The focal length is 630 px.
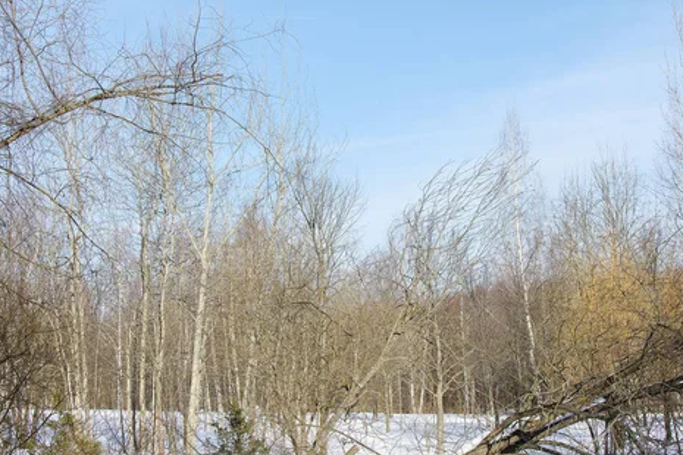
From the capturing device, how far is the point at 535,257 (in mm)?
23296

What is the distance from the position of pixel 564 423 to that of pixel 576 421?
9cm

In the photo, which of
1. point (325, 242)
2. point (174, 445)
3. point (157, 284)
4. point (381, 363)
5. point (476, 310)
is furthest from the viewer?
point (476, 310)

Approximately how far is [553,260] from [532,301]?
1.99 meters

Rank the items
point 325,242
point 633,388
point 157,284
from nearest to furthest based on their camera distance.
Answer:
point 633,388, point 325,242, point 157,284

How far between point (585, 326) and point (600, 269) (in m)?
7.93

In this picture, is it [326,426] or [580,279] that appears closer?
[326,426]

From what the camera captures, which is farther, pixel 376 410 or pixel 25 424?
pixel 376 410

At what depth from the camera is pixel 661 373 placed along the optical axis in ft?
15.0

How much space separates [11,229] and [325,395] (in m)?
5.92

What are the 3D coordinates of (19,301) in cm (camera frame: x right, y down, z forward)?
(-199, 46, 382)

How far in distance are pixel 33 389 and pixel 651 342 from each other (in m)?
4.68

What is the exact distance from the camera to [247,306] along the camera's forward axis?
1020cm

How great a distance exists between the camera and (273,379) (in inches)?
365

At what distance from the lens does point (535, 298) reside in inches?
815

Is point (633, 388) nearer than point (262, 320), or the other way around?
point (633, 388)

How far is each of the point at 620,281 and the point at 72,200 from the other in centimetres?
1025

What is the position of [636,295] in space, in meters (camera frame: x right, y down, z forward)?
(3.25, 0.76, 7.03)

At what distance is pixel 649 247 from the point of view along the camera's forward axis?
724cm

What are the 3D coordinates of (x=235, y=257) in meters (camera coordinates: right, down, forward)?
(-2.15, 0.61, 12.72)

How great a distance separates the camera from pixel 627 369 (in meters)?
4.61

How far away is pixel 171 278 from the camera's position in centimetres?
1509

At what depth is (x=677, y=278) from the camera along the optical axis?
236 inches
